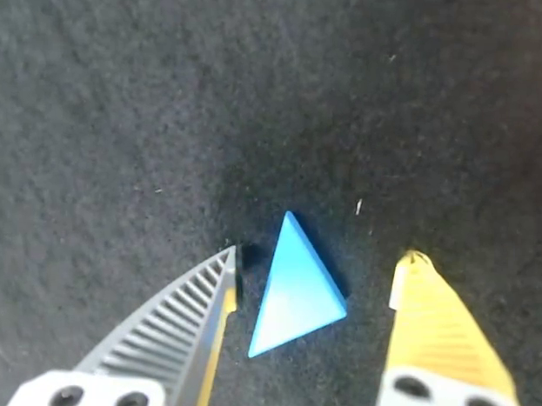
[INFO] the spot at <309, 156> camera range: 104 mm.
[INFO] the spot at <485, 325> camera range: 117 mm.
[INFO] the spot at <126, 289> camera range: 123 mm.
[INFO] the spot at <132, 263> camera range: 120 mm.
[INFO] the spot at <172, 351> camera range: 84 mm.
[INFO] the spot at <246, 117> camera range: 103 mm.
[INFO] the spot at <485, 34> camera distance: 92 mm.
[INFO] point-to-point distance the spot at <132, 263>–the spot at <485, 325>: 105 mm.
